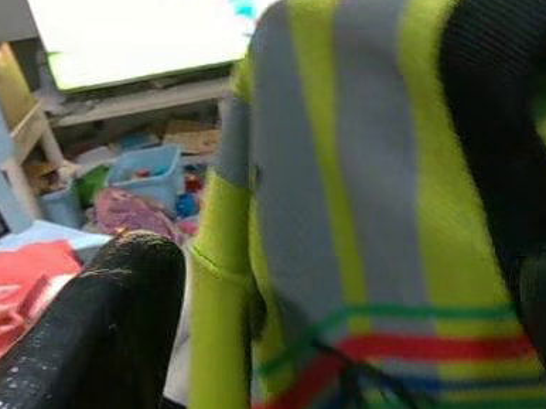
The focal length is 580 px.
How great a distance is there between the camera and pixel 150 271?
0.086 meters

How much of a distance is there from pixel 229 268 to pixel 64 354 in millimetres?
102

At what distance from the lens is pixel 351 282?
0.145 metres

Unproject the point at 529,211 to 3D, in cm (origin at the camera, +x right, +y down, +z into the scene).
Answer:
(4.6, 0.1, 10.0)

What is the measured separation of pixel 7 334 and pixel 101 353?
394mm

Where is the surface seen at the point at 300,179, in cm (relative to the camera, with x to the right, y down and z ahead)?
(0.7, -0.6, 14.3)

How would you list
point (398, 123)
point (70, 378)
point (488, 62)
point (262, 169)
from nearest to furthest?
1. point (70, 378)
2. point (488, 62)
3. point (398, 123)
4. point (262, 169)

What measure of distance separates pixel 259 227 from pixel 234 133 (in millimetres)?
26

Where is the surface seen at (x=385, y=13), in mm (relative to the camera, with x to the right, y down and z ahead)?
(22, -37, 111)

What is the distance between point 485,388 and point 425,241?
0.036 m

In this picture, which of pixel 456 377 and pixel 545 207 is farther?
pixel 456 377

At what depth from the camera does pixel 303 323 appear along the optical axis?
0.523 ft

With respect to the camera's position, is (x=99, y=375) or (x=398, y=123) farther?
(x=398, y=123)

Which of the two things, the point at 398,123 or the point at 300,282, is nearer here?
the point at 398,123

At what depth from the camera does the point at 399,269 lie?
130 mm

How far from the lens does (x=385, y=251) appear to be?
0.132 m

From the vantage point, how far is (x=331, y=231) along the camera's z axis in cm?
14.3

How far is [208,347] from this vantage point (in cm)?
16.6

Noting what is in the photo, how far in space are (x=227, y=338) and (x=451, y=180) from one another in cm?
8.5

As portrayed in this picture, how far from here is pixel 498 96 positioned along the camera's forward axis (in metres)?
0.097

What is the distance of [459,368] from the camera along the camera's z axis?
0.412 feet

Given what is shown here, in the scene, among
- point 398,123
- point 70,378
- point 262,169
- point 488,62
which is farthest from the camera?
point 262,169

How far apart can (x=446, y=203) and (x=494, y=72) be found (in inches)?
1.11
